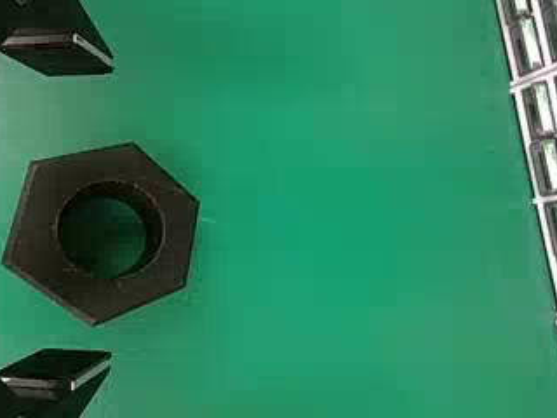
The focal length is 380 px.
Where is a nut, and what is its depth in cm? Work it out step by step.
Position in the image: (174, 235)
Edges: (79, 317), (131, 144)
Span in pixels = sqrt((131 - 79)**2 + (317 - 144)**2) = 181 px
Physical span ~ 9.3 cm
Distance from the camera = focal length * physical span / span in pixels = 380 * 9.3 / 181 = 19.5 cm
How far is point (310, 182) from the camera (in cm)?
32.2
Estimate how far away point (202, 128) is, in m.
0.276
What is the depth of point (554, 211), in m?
0.501
